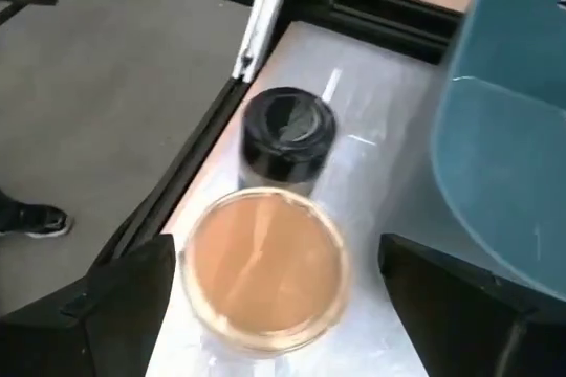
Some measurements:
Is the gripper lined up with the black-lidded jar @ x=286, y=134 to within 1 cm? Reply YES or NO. NO.
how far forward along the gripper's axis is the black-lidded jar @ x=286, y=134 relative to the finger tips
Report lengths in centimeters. 5.3 cm.
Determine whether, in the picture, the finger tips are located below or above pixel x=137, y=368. Above.
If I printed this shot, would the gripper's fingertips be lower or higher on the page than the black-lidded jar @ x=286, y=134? Lower.
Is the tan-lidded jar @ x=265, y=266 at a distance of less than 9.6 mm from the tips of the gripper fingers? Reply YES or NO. NO.
